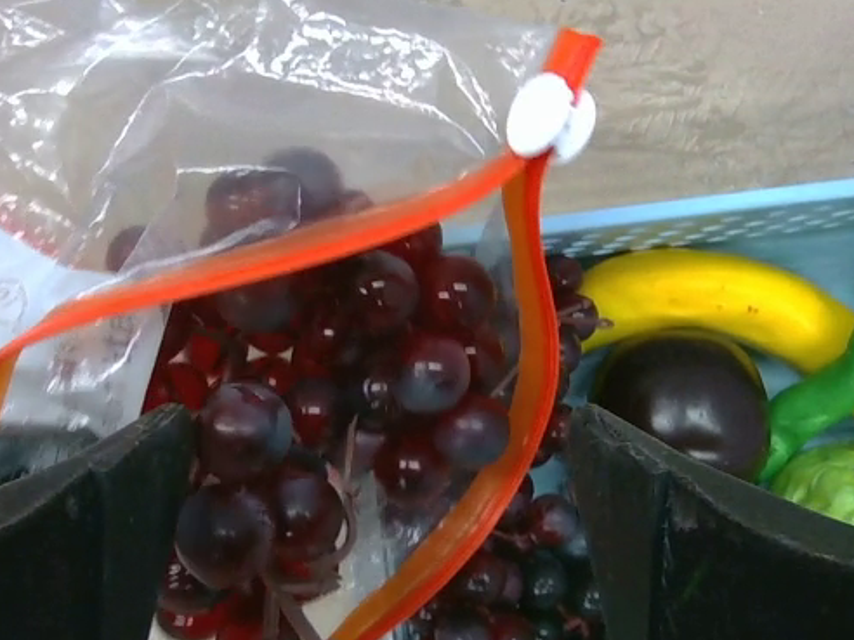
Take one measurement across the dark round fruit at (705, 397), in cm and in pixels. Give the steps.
Real size ≈ 5.8 cm
Opposite edges: (614, 347), (768, 432)
Apparent size = √((768 - 614)² + (432 - 347)²) = 176 px
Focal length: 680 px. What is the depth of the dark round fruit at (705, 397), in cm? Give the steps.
Distance from the camera = focal length · real size / apparent size = 680 · 5.8 / 176 = 22.4 cm
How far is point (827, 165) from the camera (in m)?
0.281
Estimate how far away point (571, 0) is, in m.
0.283
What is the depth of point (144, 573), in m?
0.120
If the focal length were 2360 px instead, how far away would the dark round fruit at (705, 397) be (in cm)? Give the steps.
Distance from the camera = focal length · real size / apparent size = 2360 · 5.8 / 176 = 77.8 cm
